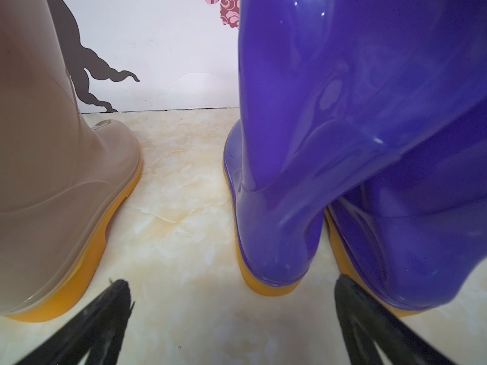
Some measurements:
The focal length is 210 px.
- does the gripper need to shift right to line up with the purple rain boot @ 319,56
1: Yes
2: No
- 1
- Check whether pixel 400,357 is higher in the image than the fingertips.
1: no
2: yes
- 1
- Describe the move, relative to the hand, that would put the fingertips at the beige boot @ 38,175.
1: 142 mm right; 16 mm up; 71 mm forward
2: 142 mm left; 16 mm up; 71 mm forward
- 2
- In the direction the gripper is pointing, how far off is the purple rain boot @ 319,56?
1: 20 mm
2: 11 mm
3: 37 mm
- 3
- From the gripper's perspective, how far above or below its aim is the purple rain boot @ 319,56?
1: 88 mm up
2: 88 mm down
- 1
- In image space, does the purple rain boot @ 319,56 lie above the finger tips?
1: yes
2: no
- 1
